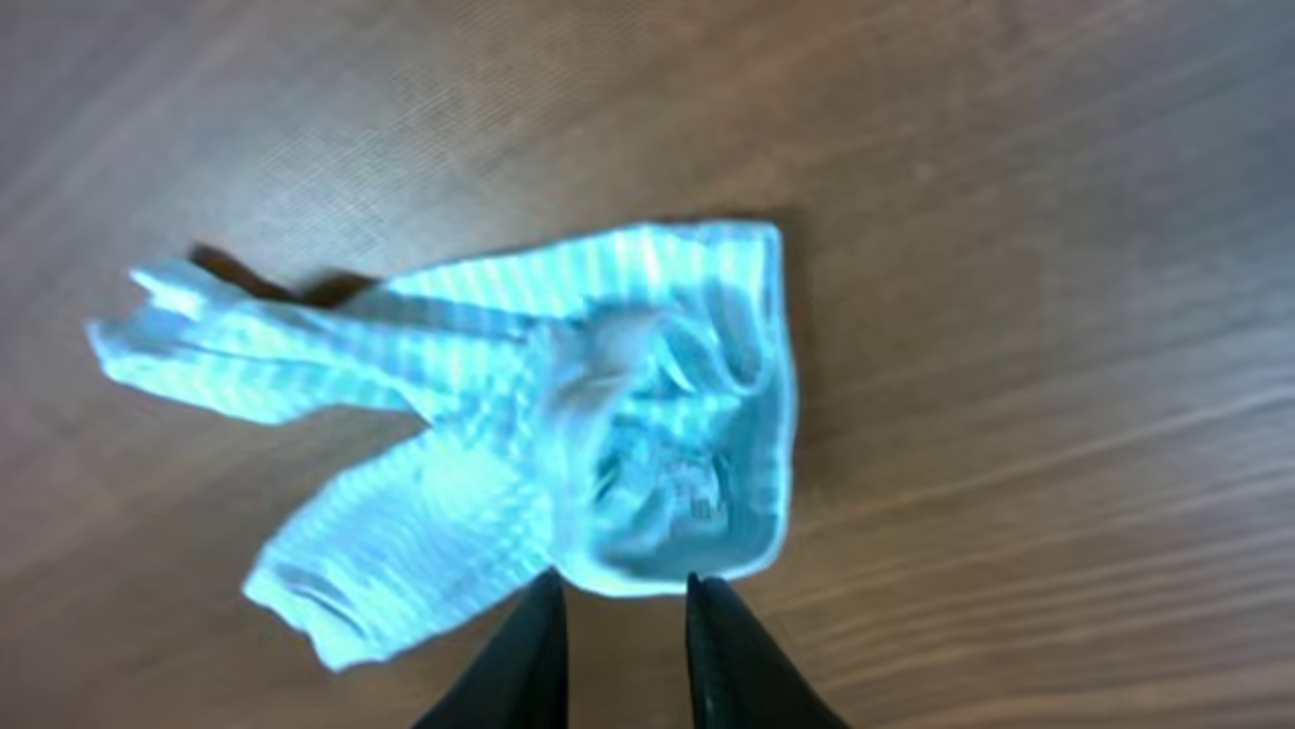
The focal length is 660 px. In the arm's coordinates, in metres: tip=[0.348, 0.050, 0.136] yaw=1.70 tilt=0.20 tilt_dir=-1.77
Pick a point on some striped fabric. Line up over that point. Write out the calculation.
Striped fabric: at (460, 345)
Where the gripper would land: (719, 324)
Error right in the image ≈ -0.091 m
Error up in the image ≈ -0.012 m
Image right, in the arm's axes = (cos(yaw), sin(yaw)) = (cos(1.70), sin(1.70)) = (-0.129, 0.992)
Image up, in the arm's axes = (-sin(yaw), cos(yaw)) = (-0.992, -0.129)
Move = error right · image right + error up · image up = -0.091 · (-0.129, 0.992) + (-0.012) · (-0.992, -0.129) = (0.024, -0.089) m
Target = tip + move = (0.348, 0.050) + (0.024, -0.089) = (0.372, -0.039) m
Distance to move = √(0.024² + (-0.089)²) = 0.092 m
Lined up to begin with (within 0.02 m)? 0.092 ≥ 0.02, so no
